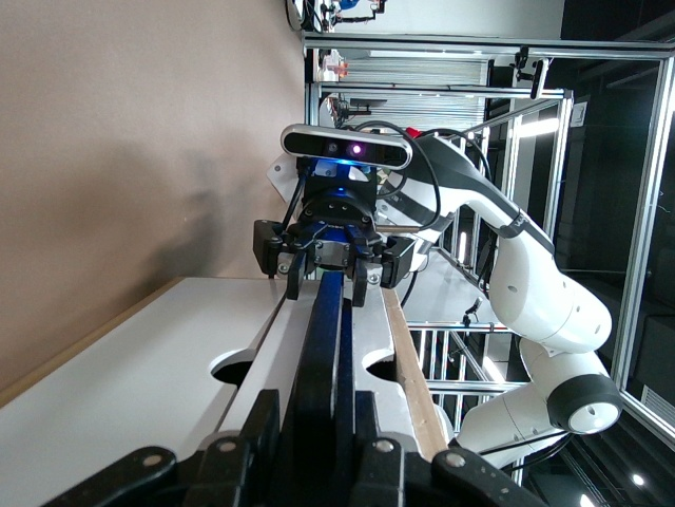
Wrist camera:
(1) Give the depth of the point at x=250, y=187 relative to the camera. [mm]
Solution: The camera is 671 mm from the point at x=250, y=187.
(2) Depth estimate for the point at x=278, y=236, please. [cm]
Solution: 33.4 cm from the camera.
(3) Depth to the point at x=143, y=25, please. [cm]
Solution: About 32.0 cm.
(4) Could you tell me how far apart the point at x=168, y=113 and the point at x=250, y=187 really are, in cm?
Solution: 30.5 cm
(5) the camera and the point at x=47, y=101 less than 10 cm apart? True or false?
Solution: false
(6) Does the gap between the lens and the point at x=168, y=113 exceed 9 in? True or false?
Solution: true
